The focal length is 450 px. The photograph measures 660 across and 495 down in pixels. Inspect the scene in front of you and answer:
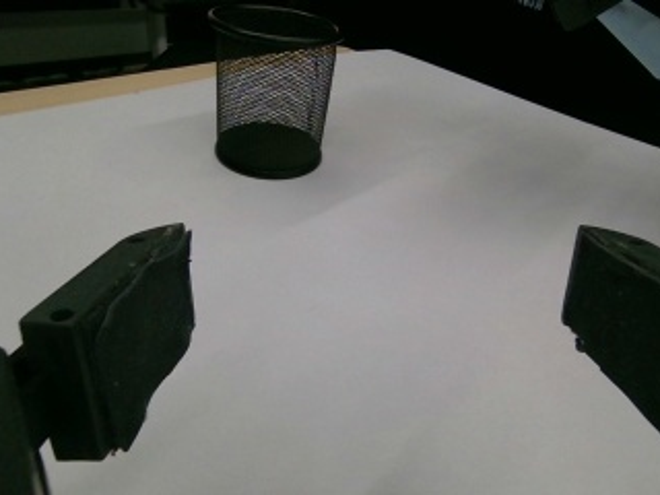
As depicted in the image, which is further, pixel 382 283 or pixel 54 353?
pixel 382 283

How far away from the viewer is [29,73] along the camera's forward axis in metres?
1.765

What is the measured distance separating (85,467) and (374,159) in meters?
0.290

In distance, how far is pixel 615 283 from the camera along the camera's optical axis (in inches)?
3.26

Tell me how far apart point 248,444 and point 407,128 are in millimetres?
343

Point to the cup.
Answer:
(275,93)

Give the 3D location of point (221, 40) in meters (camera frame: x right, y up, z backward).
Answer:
(-0.067, 0.130, -0.282)

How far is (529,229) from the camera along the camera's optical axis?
0.322 metres

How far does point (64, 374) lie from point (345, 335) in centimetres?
16.7

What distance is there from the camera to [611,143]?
0.484 meters

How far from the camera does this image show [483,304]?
253 millimetres

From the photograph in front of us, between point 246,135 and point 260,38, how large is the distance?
6.8 cm

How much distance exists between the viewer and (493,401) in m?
0.202

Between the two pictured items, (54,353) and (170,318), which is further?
(170,318)

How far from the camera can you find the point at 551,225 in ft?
1.079

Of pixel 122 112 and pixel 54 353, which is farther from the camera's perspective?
pixel 122 112

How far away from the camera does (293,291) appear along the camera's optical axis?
0.796 feet

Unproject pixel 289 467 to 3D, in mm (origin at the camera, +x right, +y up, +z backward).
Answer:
(-15, -83, -169)
